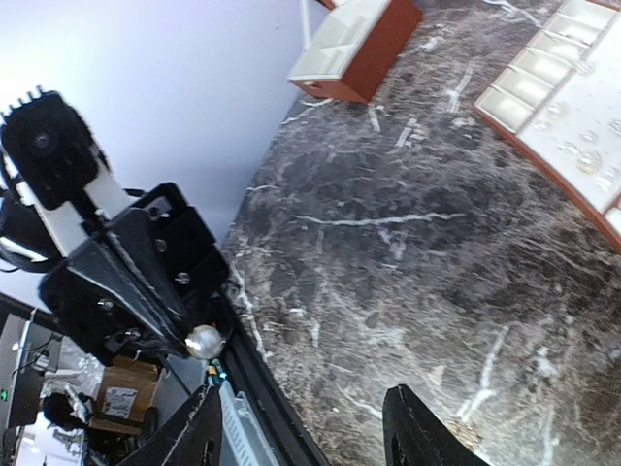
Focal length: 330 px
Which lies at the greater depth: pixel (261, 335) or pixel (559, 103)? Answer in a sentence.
Of the pair pixel (261, 335) and pixel (559, 103), the one farther out is pixel (261, 335).

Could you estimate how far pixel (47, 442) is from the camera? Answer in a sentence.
Pixel (47, 442) lies at roughly 220.0cm from the camera.

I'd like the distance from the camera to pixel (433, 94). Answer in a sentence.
From where the picture was taken, pixel (433, 94) is about 32.4cm away.

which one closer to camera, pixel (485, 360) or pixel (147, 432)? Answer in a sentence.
Of pixel (485, 360) and pixel (147, 432), the shallower in depth is pixel (485, 360).

